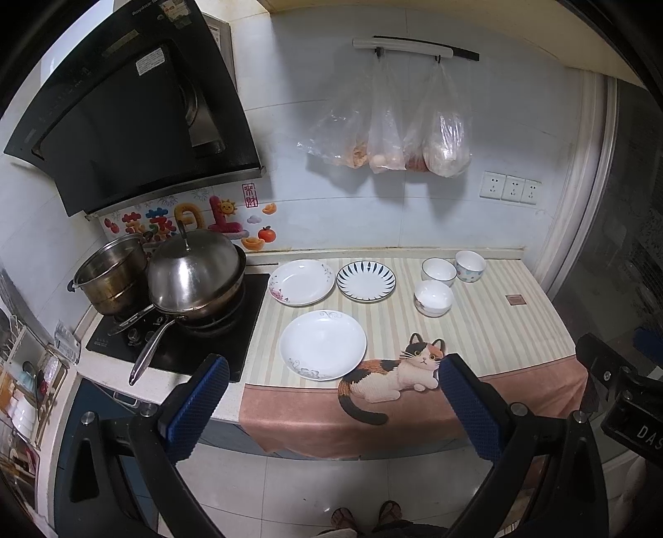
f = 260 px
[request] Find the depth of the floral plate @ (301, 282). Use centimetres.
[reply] 78.8
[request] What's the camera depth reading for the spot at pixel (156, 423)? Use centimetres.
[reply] 6.2
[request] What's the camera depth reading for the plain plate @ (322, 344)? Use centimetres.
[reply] 60.3
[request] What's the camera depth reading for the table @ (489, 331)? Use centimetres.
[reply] 59.8
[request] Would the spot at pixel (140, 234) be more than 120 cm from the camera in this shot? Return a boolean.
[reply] false
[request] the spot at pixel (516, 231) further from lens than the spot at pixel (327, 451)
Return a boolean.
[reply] true
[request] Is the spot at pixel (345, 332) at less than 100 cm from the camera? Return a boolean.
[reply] true
